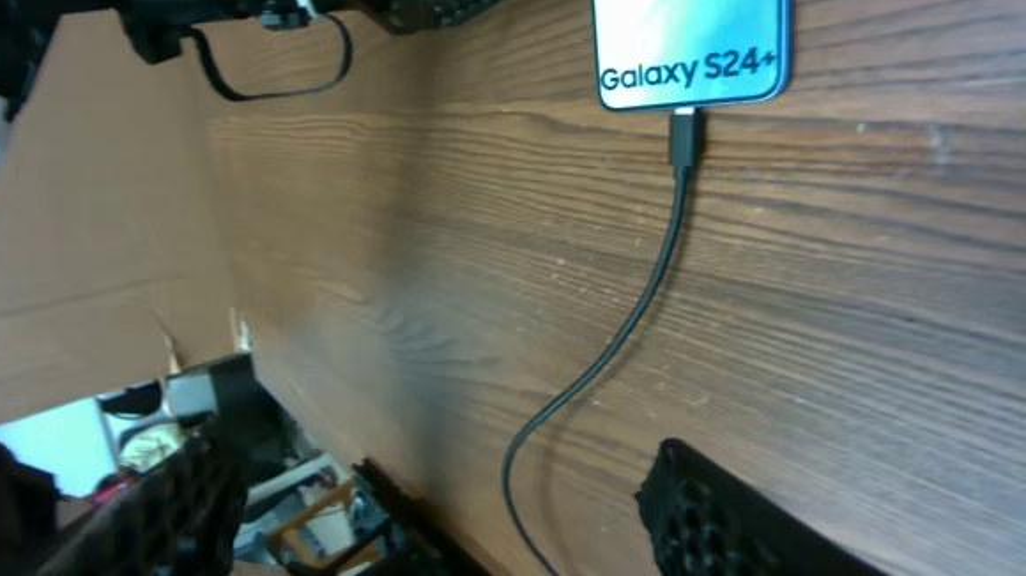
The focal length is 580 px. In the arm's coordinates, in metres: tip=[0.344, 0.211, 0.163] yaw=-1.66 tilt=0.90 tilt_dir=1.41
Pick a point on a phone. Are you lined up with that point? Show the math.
Phone: at (694, 7)
Spot straight below the gripper: (851, 245)
Gap right in the picture ≈ -0.065 m
Gap up in the picture ≈ 0.076 m
Picture right, in the arm's axes = (cos(yaw), sin(yaw)) = (cos(-1.66), sin(-1.66)) = (-0.089, -0.996)
Picture up, in the arm's axes = (-sin(yaw), cos(yaw)) = (0.996, -0.089)
Move = gap right × picture right + gap up × picture up = -0.065 × (-0.089, -0.996) + 0.076 × (0.996, -0.089) = (0.081, 0.058) m
Target = tip + move = (0.344, 0.211) + (0.081, 0.058) = (0.425, 0.269) m
Length of the move = √(0.081² + 0.058²) = 0.100 m
Lined up (within 0.02 m)? 0.100 ≥ 0.02, so no
